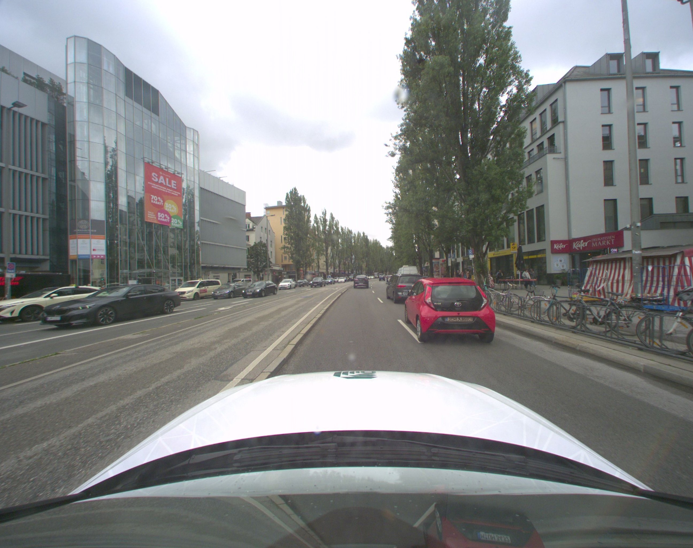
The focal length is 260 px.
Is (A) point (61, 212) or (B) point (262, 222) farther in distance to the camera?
(B) point (262, 222)

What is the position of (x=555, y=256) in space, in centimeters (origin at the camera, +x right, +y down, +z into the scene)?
(1914, -149, 2430)

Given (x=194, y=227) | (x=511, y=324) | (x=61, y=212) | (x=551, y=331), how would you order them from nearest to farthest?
(x=551, y=331)
(x=511, y=324)
(x=61, y=212)
(x=194, y=227)

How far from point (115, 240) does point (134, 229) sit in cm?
202

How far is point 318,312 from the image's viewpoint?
1005 cm

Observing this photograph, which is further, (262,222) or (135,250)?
(262,222)

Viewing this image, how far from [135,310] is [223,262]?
1606 inches

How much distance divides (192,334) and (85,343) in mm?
2737

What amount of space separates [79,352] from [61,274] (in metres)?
27.6

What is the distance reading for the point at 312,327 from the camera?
7462 mm

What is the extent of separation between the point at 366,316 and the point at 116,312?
981cm

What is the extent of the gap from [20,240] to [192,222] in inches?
592

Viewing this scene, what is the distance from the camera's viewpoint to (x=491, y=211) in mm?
17839

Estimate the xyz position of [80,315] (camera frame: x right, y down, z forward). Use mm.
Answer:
(-9900, 1553, 9481)

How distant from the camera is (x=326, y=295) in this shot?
1860 cm

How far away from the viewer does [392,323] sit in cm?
816

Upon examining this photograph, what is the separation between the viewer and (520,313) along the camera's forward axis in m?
8.47

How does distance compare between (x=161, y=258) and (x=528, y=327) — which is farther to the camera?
(x=161, y=258)

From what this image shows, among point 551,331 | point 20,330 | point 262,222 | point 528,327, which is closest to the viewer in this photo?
point 551,331

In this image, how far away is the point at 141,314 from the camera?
11.4 meters

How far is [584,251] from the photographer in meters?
21.6

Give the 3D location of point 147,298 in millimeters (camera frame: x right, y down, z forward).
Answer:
(-9222, 1156, 11747)

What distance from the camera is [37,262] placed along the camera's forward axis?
25.4 meters
